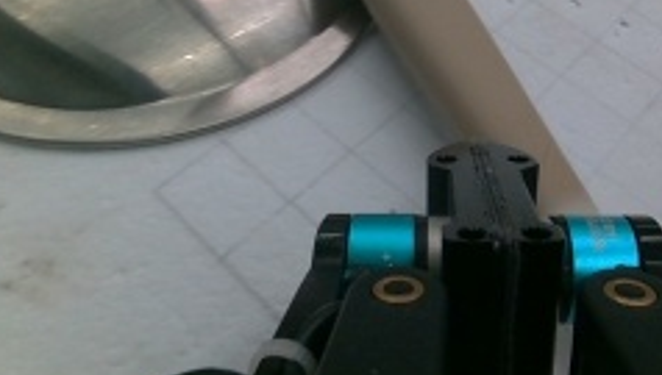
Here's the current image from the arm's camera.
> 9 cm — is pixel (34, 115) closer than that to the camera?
Nope
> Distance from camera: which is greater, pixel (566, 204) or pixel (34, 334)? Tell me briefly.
Between pixel (566, 204) and pixel (34, 334), the more distant from the lens is pixel (34, 334).
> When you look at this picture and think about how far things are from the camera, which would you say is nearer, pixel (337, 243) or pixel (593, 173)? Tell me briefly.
Looking at pixel (337, 243) and pixel (593, 173), what sits nearer the lens is pixel (337, 243).
